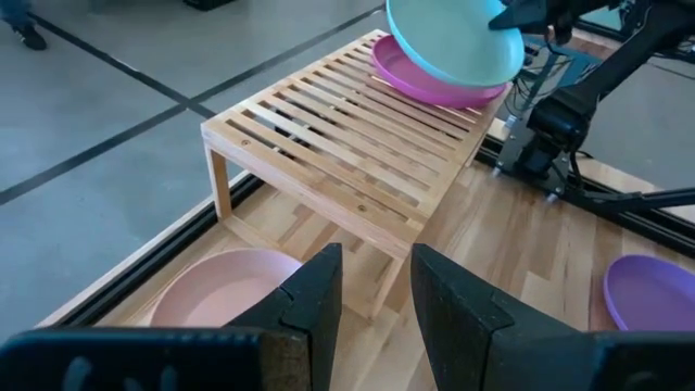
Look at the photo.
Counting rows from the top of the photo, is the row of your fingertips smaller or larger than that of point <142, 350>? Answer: The row number is smaller for the fingertips.
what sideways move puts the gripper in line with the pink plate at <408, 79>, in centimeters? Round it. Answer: I'd say 7 centimeters to the right.
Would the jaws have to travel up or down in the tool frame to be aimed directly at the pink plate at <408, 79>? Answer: It's up in the gripper's frame.
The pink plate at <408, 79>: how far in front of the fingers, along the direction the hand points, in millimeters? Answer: Roughly 411 millimeters.
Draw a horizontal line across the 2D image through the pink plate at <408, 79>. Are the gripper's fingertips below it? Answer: Yes.
